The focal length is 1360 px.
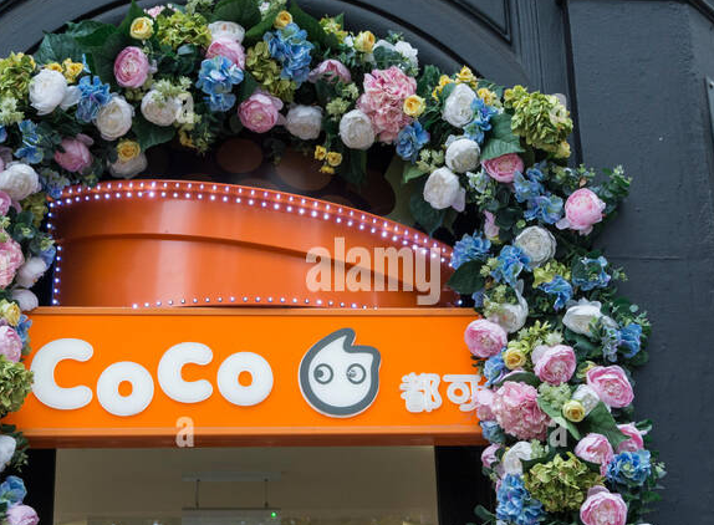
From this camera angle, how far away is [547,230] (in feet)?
17.7

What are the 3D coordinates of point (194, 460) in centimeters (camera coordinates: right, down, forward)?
(-68, 83, 567)

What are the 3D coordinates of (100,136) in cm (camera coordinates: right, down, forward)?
(-103, -50, 551)

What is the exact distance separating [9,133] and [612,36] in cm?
255

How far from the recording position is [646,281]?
216 inches

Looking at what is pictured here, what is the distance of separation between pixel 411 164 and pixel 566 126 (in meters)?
0.64

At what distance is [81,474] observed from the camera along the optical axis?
556 centimetres

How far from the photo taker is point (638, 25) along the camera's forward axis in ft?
19.4

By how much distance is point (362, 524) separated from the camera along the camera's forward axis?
5.72 meters

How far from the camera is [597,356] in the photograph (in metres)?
5.22

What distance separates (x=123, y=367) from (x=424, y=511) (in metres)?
1.41

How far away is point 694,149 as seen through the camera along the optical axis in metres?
5.72

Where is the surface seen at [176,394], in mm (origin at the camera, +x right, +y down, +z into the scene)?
(-684, 502, 5146)

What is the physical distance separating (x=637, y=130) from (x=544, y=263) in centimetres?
79

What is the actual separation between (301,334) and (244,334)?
221mm

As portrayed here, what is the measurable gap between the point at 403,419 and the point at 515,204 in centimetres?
98

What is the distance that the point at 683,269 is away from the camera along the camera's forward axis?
5.51m

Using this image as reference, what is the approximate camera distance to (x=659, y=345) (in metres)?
5.37
